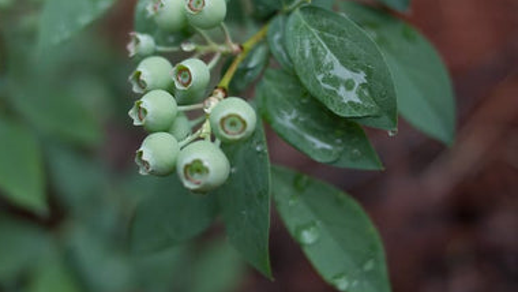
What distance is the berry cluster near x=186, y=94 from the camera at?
17.0 cm
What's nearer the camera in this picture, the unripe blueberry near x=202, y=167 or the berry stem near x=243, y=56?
the unripe blueberry
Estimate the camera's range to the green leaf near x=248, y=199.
17.2 cm
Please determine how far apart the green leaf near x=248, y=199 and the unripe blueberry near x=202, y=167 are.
1.7 cm
